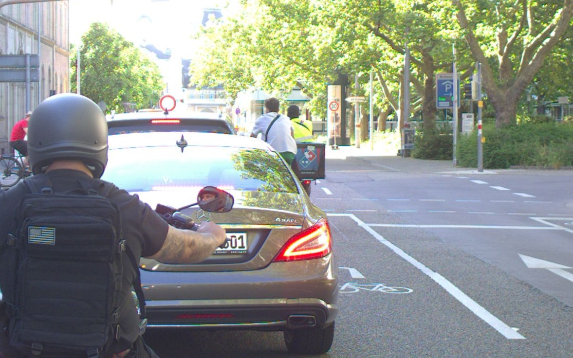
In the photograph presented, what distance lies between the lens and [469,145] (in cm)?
6115

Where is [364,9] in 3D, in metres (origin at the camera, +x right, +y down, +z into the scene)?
(3.34, -7.20, 71.45)

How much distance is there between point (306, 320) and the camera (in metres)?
9.76

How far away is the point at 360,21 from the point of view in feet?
238

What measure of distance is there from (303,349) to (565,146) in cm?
4444

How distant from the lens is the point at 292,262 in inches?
373

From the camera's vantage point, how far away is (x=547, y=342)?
38.6 feet

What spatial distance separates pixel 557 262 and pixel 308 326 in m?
9.31

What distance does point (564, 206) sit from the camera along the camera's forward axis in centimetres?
3114

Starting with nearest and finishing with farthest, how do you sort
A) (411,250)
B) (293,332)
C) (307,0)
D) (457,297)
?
(293,332), (457,297), (411,250), (307,0)

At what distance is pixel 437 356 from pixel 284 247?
5.76ft

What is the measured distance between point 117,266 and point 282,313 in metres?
4.89

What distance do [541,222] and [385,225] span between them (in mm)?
3056

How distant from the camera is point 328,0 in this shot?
7548cm

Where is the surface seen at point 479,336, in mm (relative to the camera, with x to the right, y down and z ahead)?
(1383, 1126, 12065)

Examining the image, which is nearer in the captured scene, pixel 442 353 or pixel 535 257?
pixel 442 353

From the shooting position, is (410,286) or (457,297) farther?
(410,286)

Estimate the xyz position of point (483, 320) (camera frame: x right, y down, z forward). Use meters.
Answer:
(1.53, 1.09, 13.03)

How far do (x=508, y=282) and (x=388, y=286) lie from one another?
4.53ft

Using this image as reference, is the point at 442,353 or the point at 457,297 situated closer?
the point at 442,353

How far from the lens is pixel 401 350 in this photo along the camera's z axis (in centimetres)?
1121

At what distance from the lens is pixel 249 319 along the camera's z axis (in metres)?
9.67

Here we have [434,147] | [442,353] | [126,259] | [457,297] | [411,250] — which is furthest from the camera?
[434,147]
